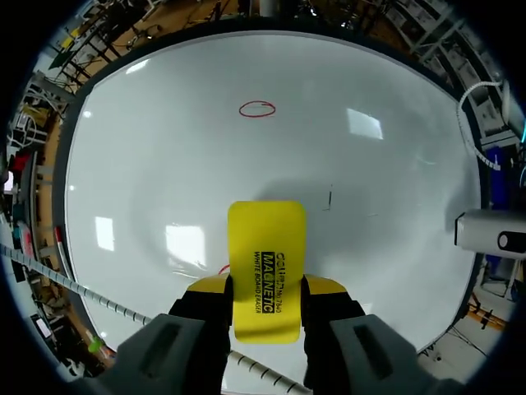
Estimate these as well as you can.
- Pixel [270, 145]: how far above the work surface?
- 0.0cm
